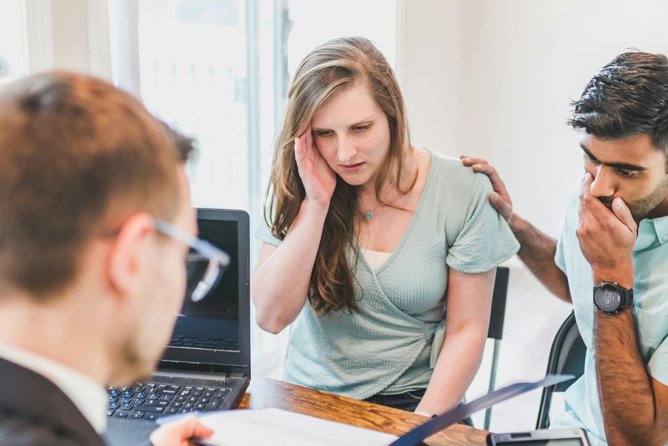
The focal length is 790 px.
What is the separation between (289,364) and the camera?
5.42ft

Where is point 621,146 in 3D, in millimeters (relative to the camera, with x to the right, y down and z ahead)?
(503, -133, 1377)

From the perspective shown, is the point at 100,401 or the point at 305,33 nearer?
the point at 100,401

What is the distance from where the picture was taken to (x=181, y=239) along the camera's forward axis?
0.70 metres

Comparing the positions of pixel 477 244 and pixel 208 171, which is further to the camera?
pixel 208 171

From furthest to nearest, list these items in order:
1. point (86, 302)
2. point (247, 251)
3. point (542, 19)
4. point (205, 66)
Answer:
point (542, 19), point (205, 66), point (247, 251), point (86, 302)

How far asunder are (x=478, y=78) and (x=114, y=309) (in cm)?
337

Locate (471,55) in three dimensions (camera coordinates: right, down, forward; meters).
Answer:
(0.67, -0.81, 3.83)

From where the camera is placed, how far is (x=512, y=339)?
329cm

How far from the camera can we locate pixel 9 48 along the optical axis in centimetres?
167

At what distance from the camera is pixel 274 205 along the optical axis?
1.62 meters

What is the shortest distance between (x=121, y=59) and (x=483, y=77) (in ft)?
7.21

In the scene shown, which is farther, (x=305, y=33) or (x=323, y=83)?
(x=305, y=33)

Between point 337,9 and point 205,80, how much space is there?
0.76m

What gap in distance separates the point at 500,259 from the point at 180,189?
3.19 feet

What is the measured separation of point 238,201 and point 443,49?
140 cm

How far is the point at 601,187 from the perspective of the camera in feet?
4.73

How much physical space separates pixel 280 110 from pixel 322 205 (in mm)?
1318

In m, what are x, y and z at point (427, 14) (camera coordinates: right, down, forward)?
(0.41, -0.92, 3.49)

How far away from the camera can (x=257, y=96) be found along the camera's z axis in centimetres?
276

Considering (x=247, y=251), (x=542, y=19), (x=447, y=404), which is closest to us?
(x=247, y=251)

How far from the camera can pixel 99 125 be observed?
636 mm

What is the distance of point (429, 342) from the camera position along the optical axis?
5.20 ft
